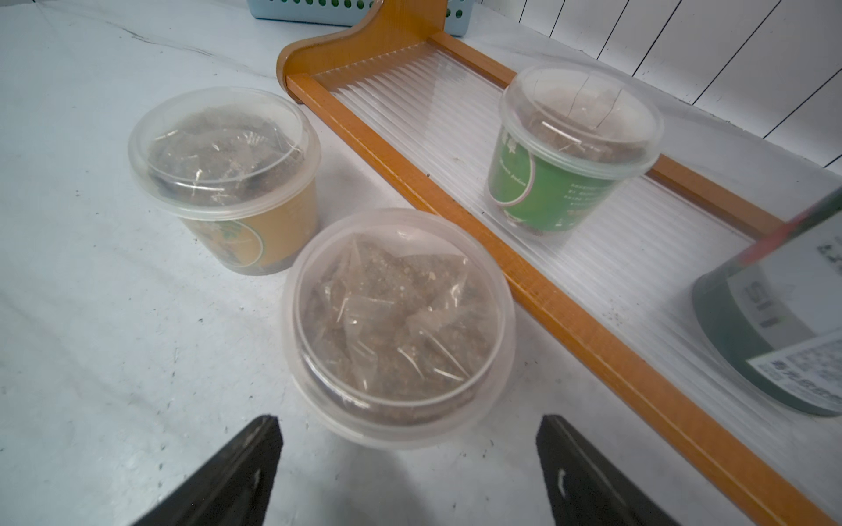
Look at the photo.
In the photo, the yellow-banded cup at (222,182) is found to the left of the gripper.
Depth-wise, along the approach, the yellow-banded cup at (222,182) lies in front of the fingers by 60 mm.
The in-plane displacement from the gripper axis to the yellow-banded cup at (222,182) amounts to 79 mm left and 61 mm up.
